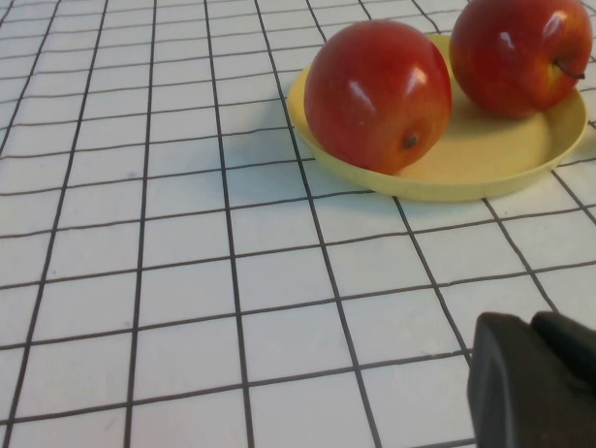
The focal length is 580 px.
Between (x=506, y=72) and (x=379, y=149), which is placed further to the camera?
(x=506, y=72)

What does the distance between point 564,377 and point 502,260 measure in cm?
20.9

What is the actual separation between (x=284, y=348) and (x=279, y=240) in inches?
2.68

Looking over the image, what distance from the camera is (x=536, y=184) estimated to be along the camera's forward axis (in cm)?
32.5

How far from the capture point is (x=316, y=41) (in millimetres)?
472

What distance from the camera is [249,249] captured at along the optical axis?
11.75 inches

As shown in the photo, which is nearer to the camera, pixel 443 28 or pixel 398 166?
pixel 398 166

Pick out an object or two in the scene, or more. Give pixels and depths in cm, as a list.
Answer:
- yellow plate (474, 162): 34.1 cm

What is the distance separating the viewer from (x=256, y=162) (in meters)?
0.354

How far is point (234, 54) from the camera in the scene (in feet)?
1.510

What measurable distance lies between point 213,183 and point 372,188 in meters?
0.092

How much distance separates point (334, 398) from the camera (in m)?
0.233

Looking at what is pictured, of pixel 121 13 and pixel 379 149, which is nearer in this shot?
pixel 379 149

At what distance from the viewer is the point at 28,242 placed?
1.017 ft

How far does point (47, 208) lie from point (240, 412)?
175mm

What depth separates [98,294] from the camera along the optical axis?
0.281 metres

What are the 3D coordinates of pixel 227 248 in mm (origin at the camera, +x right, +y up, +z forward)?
(-36, -13, 300)

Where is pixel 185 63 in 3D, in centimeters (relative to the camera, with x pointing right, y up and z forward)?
(-8.6, 12.3, 45.3)
